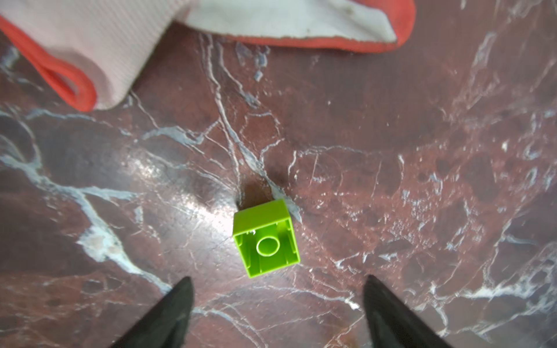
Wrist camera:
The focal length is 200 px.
Do you know how far the fingertips are from the loose lime green lego brick at (x=267, y=238) (centimetres)? Number only.
2.6
